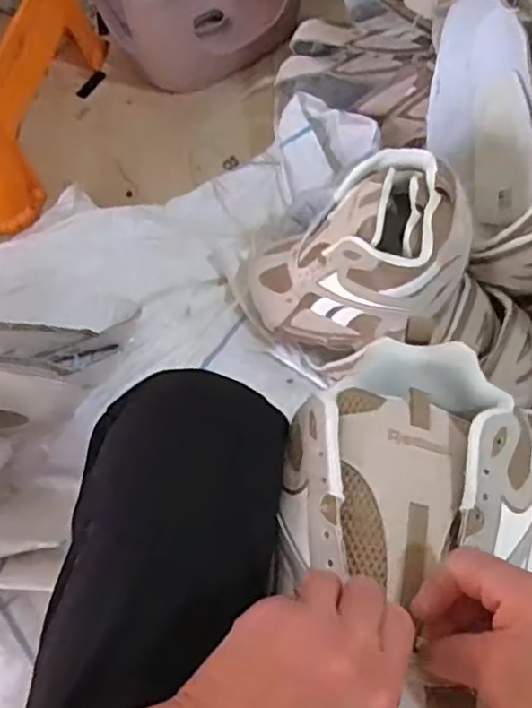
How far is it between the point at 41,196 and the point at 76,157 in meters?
0.074

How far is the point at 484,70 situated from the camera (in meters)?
0.658

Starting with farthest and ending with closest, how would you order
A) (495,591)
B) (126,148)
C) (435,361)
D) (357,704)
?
(126,148) > (435,361) > (495,591) > (357,704)

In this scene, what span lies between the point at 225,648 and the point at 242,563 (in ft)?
0.225

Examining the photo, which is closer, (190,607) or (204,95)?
(190,607)

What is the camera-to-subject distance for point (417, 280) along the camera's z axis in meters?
0.564

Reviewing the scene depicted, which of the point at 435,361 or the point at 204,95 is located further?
the point at 204,95

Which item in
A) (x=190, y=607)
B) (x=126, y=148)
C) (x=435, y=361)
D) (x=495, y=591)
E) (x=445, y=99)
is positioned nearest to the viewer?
(x=495, y=591)

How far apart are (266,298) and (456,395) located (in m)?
0.354

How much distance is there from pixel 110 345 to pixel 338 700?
1.567ft

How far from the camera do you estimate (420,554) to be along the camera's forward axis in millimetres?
310

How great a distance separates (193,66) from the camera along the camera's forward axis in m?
0.933

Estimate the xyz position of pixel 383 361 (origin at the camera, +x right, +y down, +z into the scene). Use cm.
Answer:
(7.2, 0.5, 39.3)

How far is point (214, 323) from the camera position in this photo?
2.465 feet

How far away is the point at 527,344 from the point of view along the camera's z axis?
620mm

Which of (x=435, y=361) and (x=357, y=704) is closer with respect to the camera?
(x=357, y=704)

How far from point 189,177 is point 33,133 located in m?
0.231

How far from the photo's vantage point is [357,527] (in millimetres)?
313

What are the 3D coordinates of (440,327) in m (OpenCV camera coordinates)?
(0.170, -0.025, 0.627)

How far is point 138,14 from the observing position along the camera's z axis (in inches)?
32.69

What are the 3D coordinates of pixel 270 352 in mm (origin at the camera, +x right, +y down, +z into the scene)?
(6, -1, 740)

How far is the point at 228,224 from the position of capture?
83.1 cm

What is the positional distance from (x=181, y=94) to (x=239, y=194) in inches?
8.99
